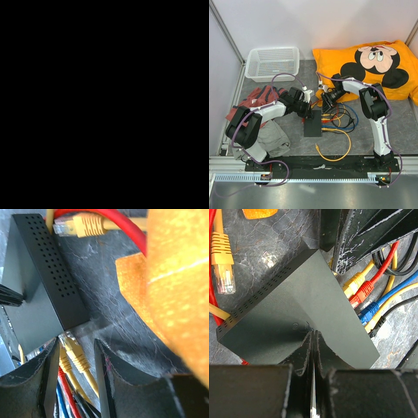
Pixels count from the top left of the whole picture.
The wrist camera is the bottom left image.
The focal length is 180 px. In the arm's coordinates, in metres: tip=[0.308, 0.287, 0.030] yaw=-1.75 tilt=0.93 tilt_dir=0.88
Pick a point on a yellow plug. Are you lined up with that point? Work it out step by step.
Yellow plug: pixel (79, 356)
Spot straight below the gripper: (76, 344)
Offset right in the picture: about 0.003 m
Offset up in the picture: about -0.011 m
Picture right, in the arm's axes = (cos(yaw), sin(yaw)) = (cos(-1.75), sin(-1.75)) = (-0.178, -0.984)
Picture up, in the arm's axes = (-sin(yaw), cos(yaw)) = (0.984, -0.178)
Move = offset right * picture right + offset up * picture up = 0.003 * (-0.178, -0.984) + (-0.011) * (0.984, -0.178) = (-0.011, -0.001) m
Target = tip + move = (0.308, 0.287) + (-0.011, -0.001) = (0.297, 0.286) m
Distance to move = sqrt((-0.011)^2 + (-0.001)^2) = 0.011 m
Lined up (within 0.02 m)? 0.011 < 0.02, so yes
